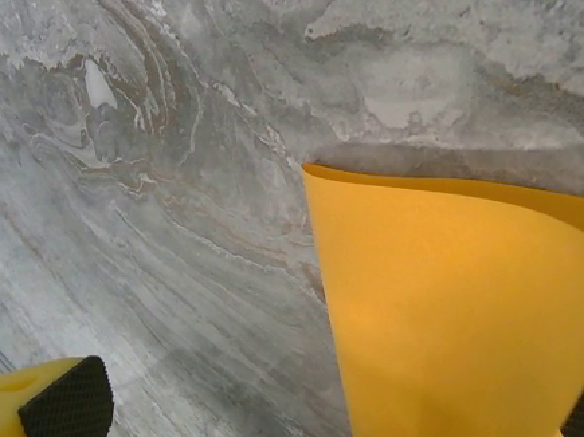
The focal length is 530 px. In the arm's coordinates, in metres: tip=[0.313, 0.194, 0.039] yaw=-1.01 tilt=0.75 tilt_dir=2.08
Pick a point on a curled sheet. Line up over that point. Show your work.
Curled sheet: at (462, 329)
Going straight down, the gripper lands at: (413, 314)
Error right in the image ≈ 0.012 m
Error up in the image ≈ 0.002 m
Image right, in the arm's axes = (cos(yaw), sin(yaw)) = (cos(-1.01), sin(-1.01)) = (0.532, -0.847)
Image up, in the arm's axes = (-sin(yaw), cos(yaw)) = (0.847, 0.532)
Move = error right × image right + error up × image up = 0.012 × (0.532, -0.847) + 0.002 × (0.847, 0.532) = (0.008, -0.009) m
Target = tip + move = (0.313, 0.194) + (0.008, -0.009) = (0.321, 0.185) m
Length of the move = √(0.008² + (-0.009)²) = 0.012 m
Lined up to begin with (within 0.02 m)? 0.012 < 0.02, so yes
